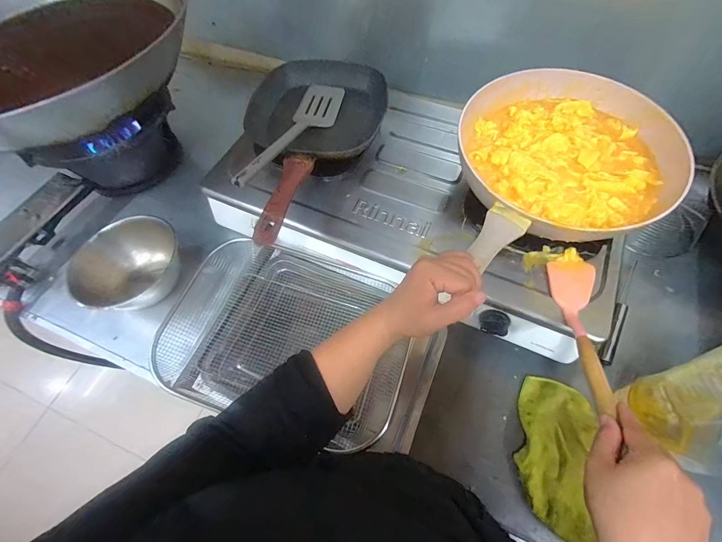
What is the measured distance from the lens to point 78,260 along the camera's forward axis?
1.994 feet

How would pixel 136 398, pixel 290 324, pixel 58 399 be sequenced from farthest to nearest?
1. pixel 136 398
2. pixel 58 399
3. pixel 290 324

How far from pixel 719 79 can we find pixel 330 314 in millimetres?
865

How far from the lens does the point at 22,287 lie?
0.632 metres

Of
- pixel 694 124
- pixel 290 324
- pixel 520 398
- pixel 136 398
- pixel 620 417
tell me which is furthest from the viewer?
pixel 136 398

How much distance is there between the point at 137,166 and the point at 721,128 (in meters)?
1.192

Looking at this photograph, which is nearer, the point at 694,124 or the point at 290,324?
the point at 290,324

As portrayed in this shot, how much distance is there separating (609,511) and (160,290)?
2.224 feet

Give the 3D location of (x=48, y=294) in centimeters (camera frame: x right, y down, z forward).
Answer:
(-59.3, 4.5, 63.7)

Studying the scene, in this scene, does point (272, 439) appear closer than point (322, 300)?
Yes

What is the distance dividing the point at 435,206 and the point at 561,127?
8.57 inches

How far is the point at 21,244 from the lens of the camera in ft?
2.088

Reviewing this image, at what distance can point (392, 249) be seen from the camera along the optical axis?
526 mm

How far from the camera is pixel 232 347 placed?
22.62 inches

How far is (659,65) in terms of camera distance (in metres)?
0.690

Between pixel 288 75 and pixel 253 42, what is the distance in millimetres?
548

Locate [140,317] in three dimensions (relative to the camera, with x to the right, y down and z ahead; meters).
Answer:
(-0.400, 0.085, 0.609)

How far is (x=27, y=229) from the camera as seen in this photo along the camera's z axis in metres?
0.633

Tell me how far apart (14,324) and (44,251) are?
160 mm

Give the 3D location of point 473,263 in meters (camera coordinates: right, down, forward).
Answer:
(0.120, -0.008, 0.359)

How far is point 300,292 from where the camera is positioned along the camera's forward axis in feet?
1.994

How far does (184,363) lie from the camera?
56.3 centimetres

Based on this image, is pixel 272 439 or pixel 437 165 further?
pixel 437 165
